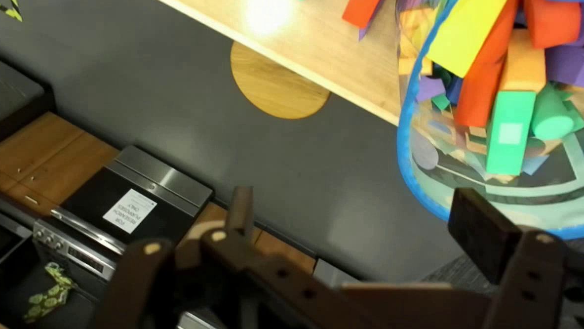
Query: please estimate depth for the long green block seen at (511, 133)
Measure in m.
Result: 0.426
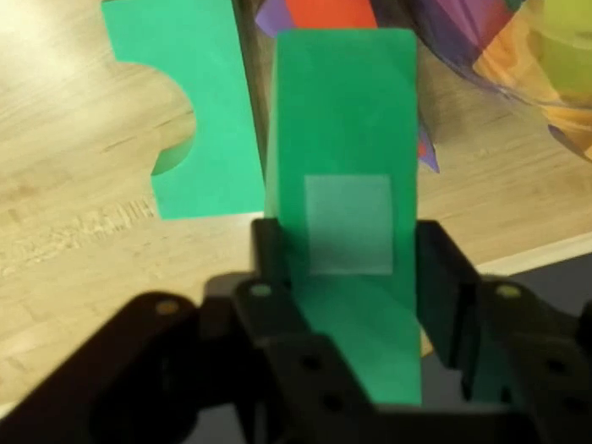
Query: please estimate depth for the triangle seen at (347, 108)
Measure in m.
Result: 0.158
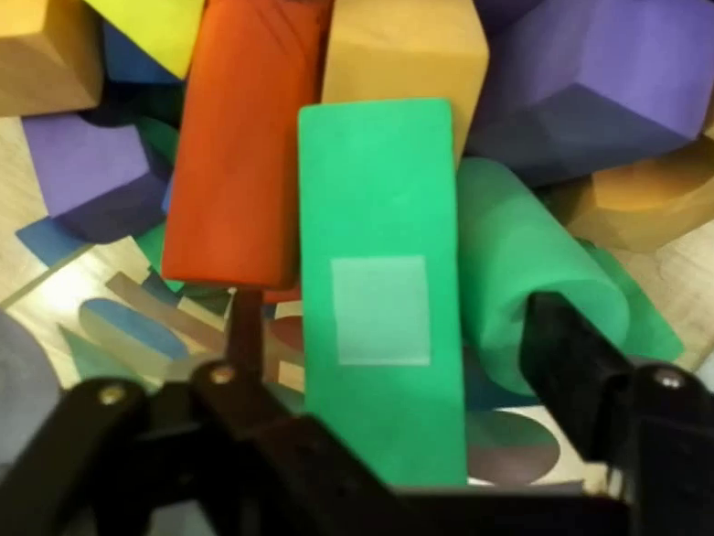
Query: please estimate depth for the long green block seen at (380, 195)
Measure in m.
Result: 0.160
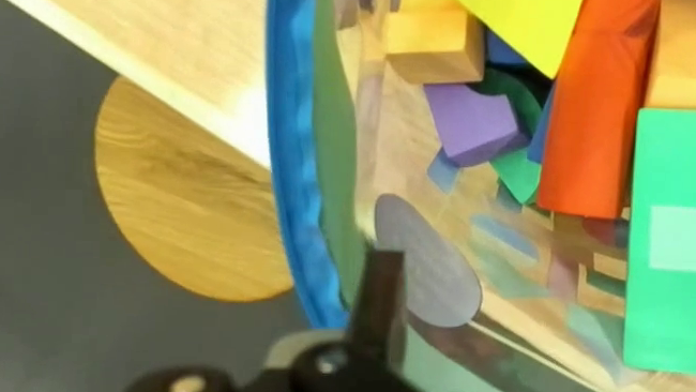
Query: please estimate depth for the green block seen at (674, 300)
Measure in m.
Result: 0.296
